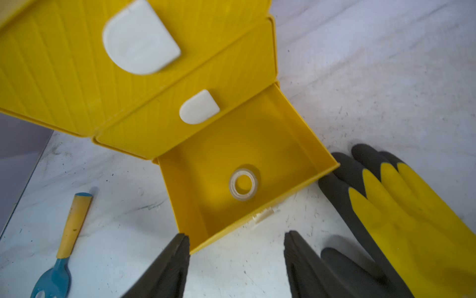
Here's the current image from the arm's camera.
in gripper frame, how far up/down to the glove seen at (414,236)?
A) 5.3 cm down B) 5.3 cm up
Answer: A)
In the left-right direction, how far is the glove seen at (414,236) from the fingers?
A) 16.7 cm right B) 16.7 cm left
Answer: A)
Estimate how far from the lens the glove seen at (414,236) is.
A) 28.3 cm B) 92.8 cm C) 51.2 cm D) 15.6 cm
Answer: D)
